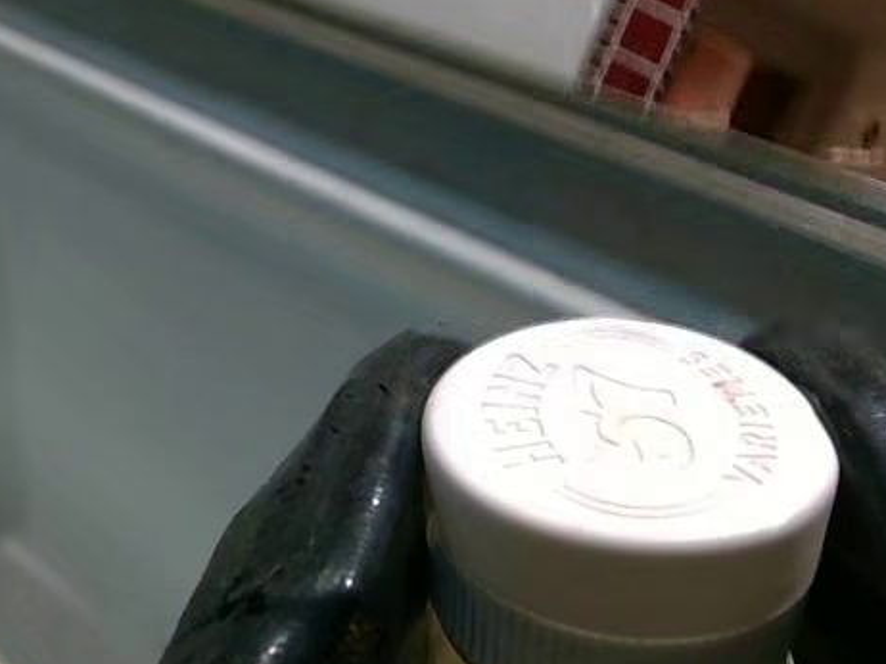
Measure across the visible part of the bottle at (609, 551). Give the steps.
Real size: about 3.2 cm
Edges: (432, 545), (817, 558)
Apparent size = sqrt((817 - 432)^2 + (558 - 545)^2) = 385 px
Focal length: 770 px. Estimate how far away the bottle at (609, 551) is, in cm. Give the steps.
Distance from the camera = focal length * real size / apparent size = 770 * 3.2 / 385 = 6.4 cm
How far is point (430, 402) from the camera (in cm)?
7.1
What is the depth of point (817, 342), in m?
0.083
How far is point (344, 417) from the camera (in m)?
0.073
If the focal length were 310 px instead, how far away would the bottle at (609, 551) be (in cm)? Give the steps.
Distance from the camera = focal length * real size / apparent size = 310 * 3.2 / 385 = 2.6 cm
